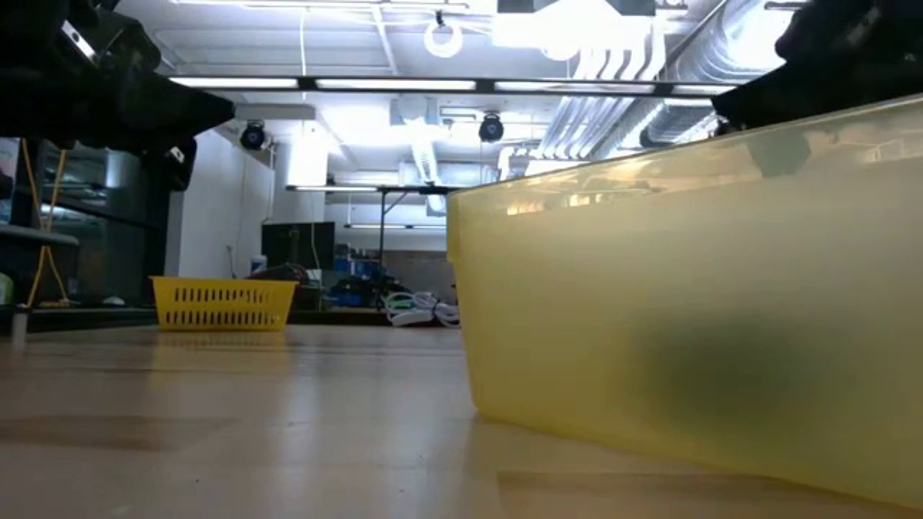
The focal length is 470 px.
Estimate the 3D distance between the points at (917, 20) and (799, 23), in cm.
12.4
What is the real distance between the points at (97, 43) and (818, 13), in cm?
60.0
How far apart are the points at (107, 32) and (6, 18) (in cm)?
6.8
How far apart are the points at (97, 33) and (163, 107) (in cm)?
8.4
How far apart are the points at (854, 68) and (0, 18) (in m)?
0.669
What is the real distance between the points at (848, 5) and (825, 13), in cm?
5.3
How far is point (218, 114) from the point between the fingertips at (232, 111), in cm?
1.3
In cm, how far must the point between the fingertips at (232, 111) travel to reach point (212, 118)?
1.7
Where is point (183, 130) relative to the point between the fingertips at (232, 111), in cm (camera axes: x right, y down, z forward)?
-3.8, 1.7, -0.6
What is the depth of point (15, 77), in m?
0.356
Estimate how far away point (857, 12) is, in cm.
35.6
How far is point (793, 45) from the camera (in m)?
0.433
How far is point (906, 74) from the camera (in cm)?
37.0
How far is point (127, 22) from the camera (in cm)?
38.7
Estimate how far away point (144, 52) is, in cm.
41.8
